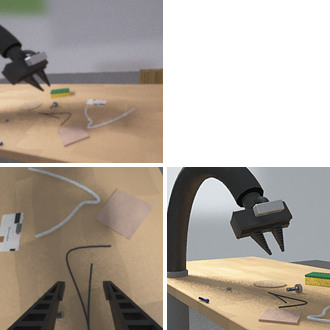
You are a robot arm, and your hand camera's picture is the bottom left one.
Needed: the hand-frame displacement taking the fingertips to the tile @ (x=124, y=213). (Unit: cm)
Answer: 7.1 right; 3.6 up; 14.6 forward
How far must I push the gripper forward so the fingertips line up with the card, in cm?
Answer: 17.9
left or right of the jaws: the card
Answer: left
